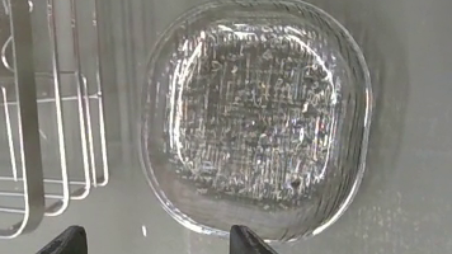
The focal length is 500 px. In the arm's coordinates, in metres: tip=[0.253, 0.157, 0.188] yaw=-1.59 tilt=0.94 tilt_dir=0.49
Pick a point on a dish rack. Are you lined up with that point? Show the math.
Dish rack: pixel (5, 173)
Spot straight below the gripper: (319, 182)
Offset right in the picture ≈ -0.289 m
Offset up in the picture ≈ -0.014 m
Picture right, in the arm's axes = (cos(yaw), sin(yaw)) = (cos(-1.59), sin(-1.59)) = (-0.019, -1.000)
Picture up, in the arm's axes = (-sin(yaw), cos(yaw)) = (1.000, -0.019)
Move = offset right × picture right + offset up × picture up = -0.289 × (-0.019, -1.000) + (-0.014) × (1.000, -0.019) = (-0.009, 0.289) m
New position = tip + move = (0.253, 0.157) + (-0.009, 0.289) = (0.244, 0.446) m
Length of the move = √((-0.009)² + 0.289²) = 0.289 m
Lined up (within 0.02 m)? 0.289 ≥ 0.02, so no
